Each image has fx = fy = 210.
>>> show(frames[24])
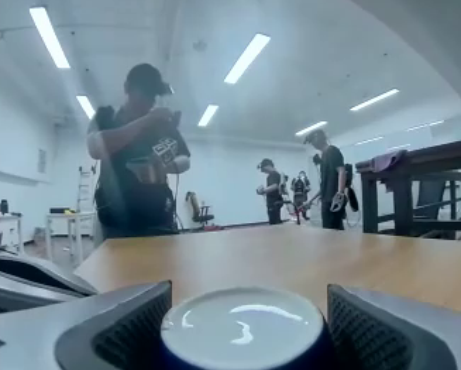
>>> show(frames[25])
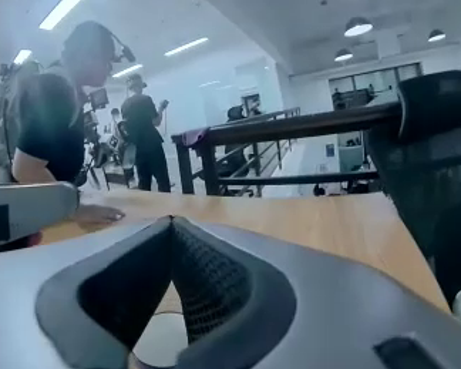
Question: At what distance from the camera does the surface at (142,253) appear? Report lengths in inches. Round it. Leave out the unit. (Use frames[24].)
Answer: 22

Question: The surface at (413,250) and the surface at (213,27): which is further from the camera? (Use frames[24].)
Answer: surface at (213,27)

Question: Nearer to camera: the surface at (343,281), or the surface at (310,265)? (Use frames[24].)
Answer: surface at (343,281)

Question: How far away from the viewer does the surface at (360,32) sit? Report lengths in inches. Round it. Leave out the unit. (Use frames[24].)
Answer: 113

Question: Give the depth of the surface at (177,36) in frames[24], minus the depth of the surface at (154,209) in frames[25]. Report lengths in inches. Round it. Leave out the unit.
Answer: 90

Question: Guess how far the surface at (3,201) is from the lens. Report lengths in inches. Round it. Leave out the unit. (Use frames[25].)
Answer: 3

